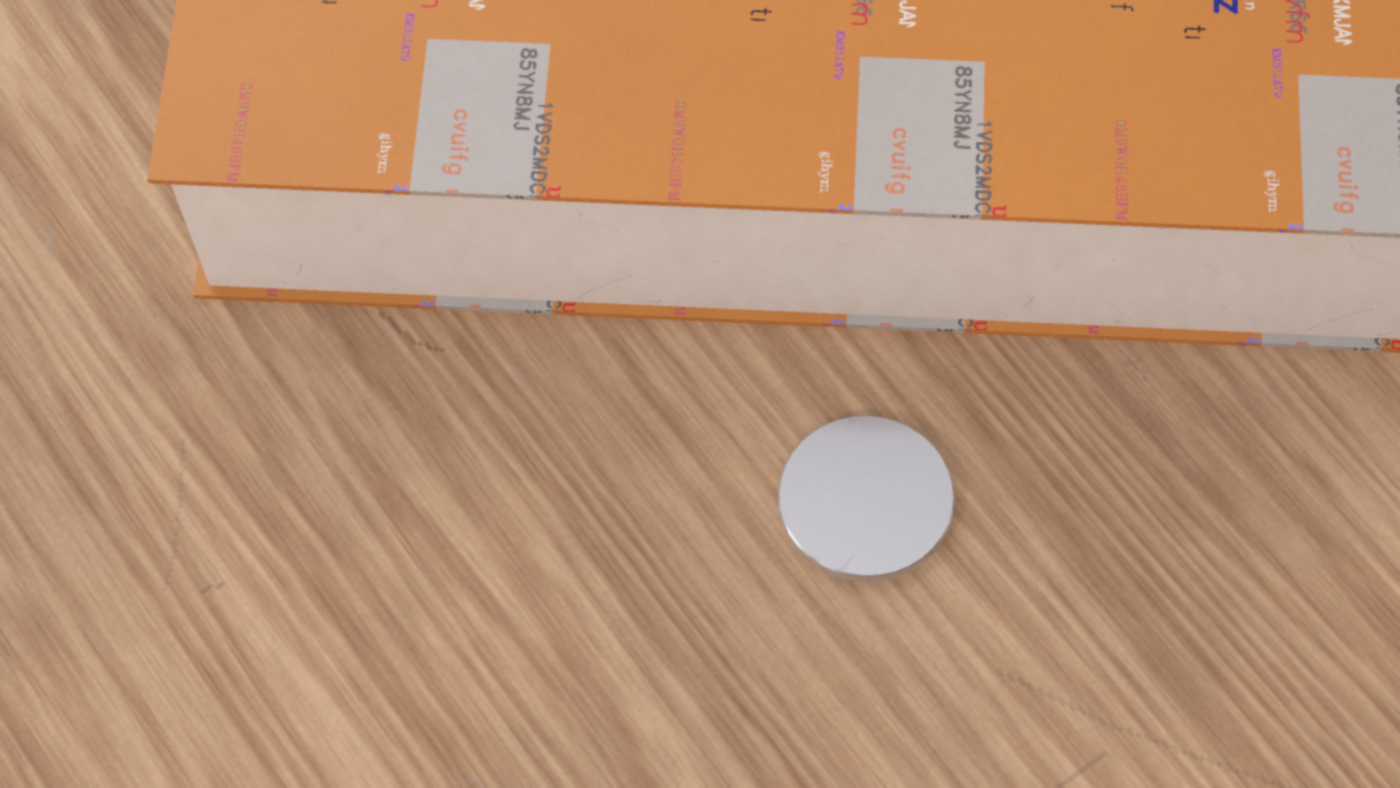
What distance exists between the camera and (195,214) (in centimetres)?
34.6

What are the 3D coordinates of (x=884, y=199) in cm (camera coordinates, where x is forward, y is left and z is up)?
(33.3, -2.2, 2.3)

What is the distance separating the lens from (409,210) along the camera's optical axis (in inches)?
13.46

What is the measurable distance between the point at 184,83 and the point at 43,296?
41mm

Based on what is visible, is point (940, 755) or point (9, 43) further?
point (9, 43)

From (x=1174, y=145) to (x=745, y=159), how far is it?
5.2cm

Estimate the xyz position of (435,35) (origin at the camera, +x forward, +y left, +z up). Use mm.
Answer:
(344, 33, 44)

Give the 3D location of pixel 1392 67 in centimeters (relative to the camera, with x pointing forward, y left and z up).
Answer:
(33.9, -8.4, 4.0)

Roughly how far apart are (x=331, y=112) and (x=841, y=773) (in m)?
0.10

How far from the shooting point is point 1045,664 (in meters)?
0.34

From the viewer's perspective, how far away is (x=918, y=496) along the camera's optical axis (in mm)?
348

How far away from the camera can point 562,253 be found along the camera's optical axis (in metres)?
0.35

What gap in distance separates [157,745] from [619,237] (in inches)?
3.30

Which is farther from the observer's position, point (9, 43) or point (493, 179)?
point (9, 43)

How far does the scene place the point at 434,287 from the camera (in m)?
0.36

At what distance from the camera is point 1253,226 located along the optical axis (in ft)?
1.08

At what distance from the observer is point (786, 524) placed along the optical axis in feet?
1.14

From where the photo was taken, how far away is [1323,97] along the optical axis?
1.108ft

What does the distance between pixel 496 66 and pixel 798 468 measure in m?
0.06

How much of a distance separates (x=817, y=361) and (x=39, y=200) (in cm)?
10.6
